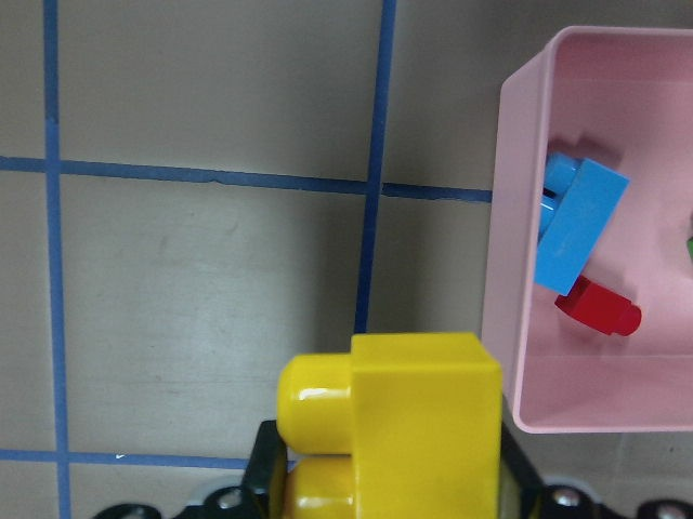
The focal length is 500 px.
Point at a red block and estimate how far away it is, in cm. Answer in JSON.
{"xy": [590, 303], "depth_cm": 38.5}
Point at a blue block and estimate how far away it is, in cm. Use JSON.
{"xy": [583, 191], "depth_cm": 36.2}
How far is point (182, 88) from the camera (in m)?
0.369
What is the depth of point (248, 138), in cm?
37.8
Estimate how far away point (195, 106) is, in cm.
37.2
